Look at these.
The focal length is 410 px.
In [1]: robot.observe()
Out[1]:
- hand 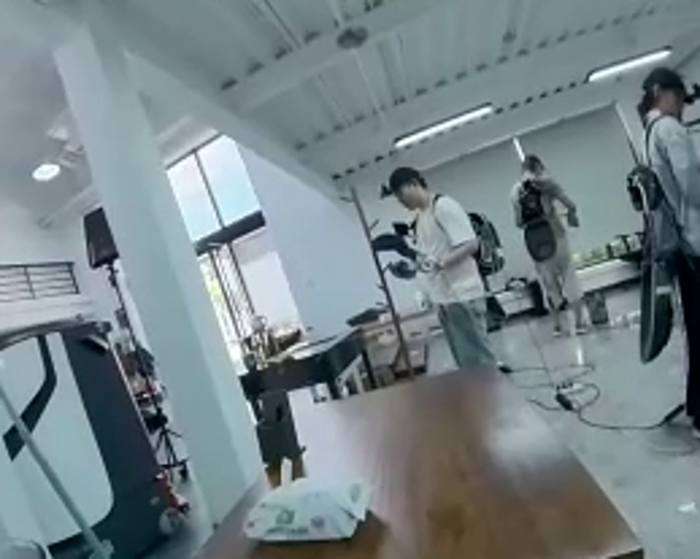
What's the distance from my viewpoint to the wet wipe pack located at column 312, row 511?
0.52 metres
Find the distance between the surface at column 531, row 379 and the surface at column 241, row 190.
4.81 metres
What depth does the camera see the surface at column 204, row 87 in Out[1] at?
2.64 metres
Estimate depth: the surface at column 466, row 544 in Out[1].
0.46 metres
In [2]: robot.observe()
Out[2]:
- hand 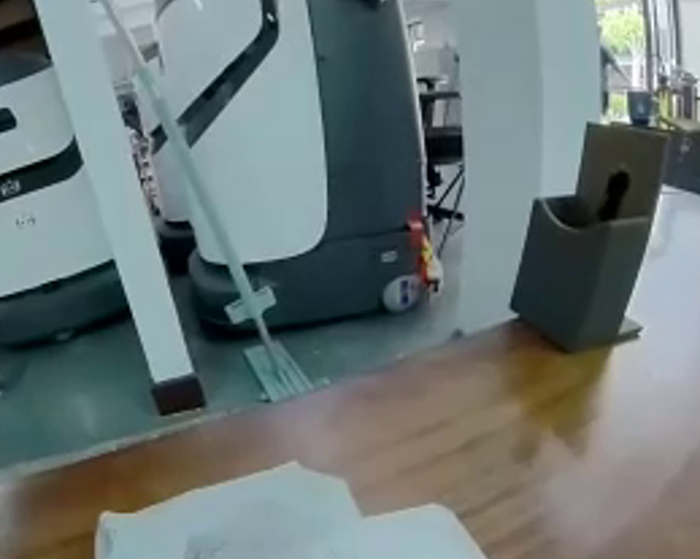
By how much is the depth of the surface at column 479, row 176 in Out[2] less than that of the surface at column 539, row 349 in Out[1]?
3.07 metres
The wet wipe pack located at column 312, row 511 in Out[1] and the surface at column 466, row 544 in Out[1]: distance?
0.21 metres
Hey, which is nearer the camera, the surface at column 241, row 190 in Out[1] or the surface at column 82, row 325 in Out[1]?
The surface at column 82, row 325 in Out[1]
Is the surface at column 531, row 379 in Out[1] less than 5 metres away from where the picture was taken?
Yes
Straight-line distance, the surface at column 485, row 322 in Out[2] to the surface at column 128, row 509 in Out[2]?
1.04 metres
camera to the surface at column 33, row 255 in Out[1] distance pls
5.91 metres
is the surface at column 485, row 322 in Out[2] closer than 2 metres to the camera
Yes
